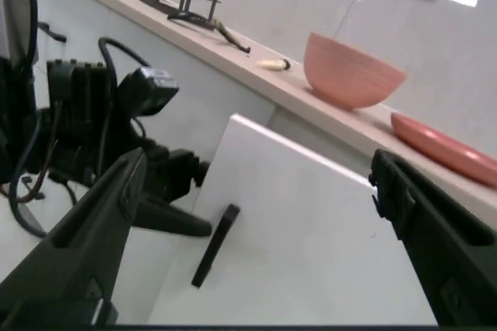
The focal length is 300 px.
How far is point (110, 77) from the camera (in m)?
0.252
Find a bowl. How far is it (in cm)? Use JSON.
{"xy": [353, 81], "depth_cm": 36.8}
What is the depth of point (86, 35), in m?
0.632
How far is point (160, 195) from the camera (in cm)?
27.2
